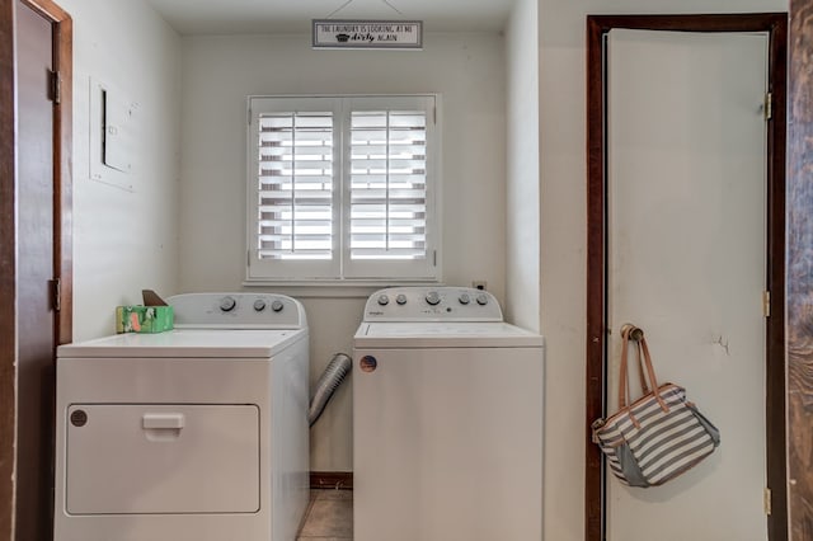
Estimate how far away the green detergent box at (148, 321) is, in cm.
178.9
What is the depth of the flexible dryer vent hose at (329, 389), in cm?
217.2
